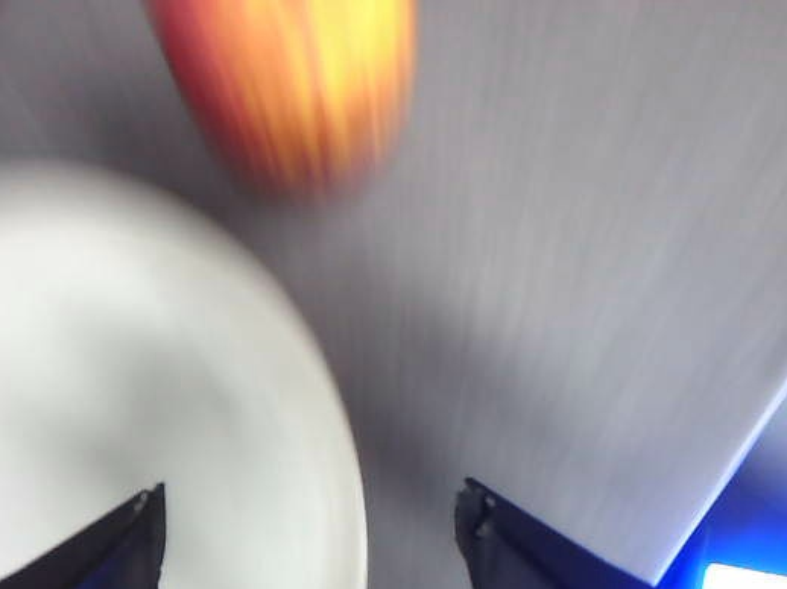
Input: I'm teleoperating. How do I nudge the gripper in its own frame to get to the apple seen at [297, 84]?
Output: 0.4 cm to the left, 7.7 cm up, 8.2 cm forward
